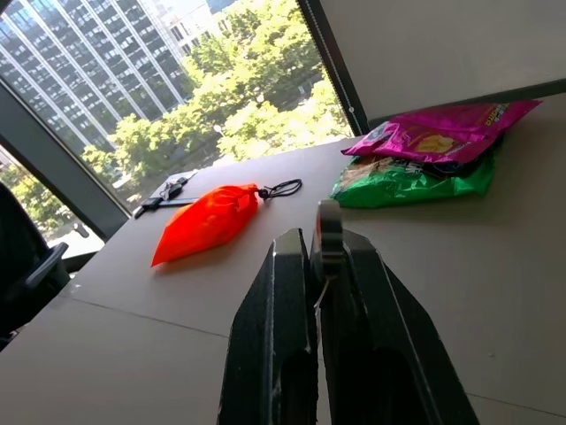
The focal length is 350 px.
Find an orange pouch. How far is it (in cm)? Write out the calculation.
Position in the image: (205, 225)
Opposite edges: (156, 248), (255, 198)
Span in pixels = sqrt((255 - 156)^2 + (248 - 198)^2) = 111 px
Actual span ≈ 18.5 cm
Depth = focal length * actual span / span in pixels = 350 * 18.5 / 111 = 58.3 cm
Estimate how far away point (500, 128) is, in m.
0.386
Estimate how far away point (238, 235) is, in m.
0.546
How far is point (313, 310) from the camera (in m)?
0.067
